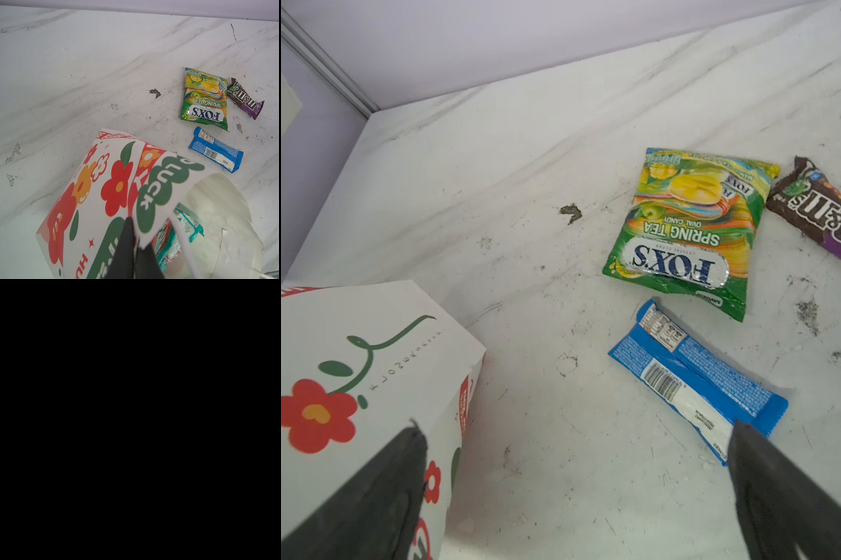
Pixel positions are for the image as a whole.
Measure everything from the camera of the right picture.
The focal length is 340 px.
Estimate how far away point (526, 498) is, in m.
0.296
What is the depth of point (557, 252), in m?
0.399
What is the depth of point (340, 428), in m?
0.180
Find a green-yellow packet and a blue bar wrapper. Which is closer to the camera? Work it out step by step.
Green-yellow packet: at (685, 232), depth ≈ 31.9 cm
Blue bar wrapper: at (685, 373), depth ≈ 28.1 cm
Comparison: 28.1 < 31.9
Closer: blue bar wrapper
